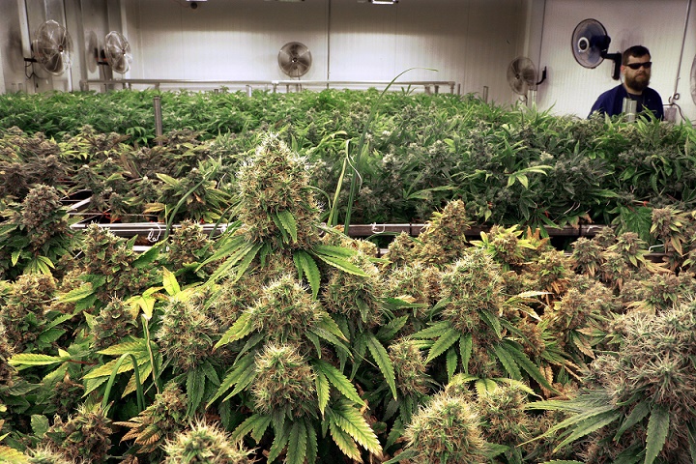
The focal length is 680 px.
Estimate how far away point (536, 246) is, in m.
1.862
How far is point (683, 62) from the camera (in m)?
4.611
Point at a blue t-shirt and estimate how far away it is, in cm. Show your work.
Location: (617, 101)
Endpoints: (594, 101), (661, 102)
Apparent size = √((661 − 594)² + (102 − 101)²) = 67 px
True size ≈ 40.0 cm
Depth = focal length × true size ÷ apparent size = 680 × 40.0 ÷ 67 = 406.0 cm
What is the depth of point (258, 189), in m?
1.495
